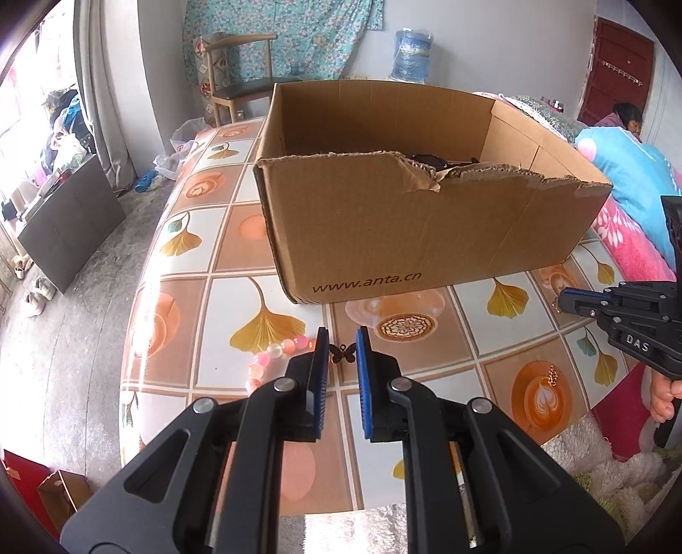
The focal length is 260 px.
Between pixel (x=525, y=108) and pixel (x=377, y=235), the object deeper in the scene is pixel (x=525, y=108).
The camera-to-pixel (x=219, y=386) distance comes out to 6 inches.
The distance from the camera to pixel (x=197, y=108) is 55 inches.
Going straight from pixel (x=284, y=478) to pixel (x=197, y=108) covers 82 inches.
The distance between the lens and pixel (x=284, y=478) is 4 inches.
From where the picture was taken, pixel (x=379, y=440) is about 3 inches away.
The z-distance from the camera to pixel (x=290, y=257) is 6 inches.
